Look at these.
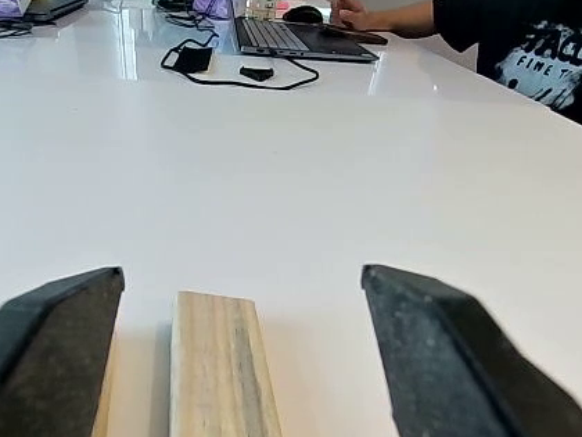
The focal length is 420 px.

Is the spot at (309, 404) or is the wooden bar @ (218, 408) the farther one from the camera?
The spot at (309, 404)
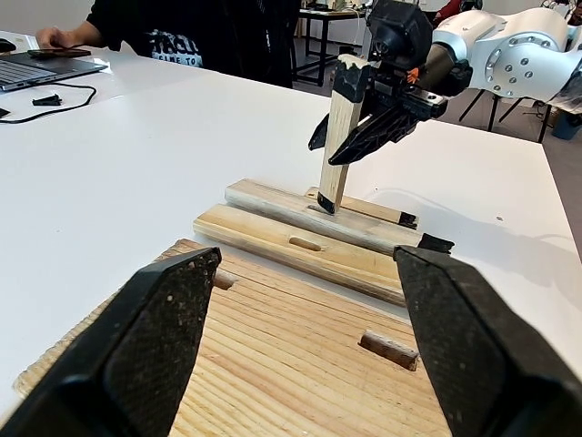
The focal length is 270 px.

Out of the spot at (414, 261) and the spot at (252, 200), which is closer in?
The spot at (414, 261)
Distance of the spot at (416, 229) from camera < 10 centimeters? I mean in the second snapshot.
No
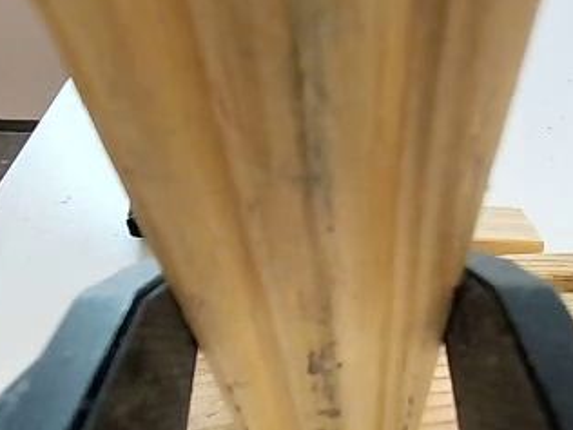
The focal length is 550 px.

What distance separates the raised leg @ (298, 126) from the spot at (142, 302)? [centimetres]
3.5 centimeters
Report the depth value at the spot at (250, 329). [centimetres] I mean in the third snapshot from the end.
15.5 centimeters
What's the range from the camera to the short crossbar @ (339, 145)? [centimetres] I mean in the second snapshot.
24.9 centimeters
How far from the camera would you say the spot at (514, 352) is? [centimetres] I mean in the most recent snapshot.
6.5 centimeters
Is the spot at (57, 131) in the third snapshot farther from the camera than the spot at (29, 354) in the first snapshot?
Yes
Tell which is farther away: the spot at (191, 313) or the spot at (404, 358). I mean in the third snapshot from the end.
The spot at (191, 313)
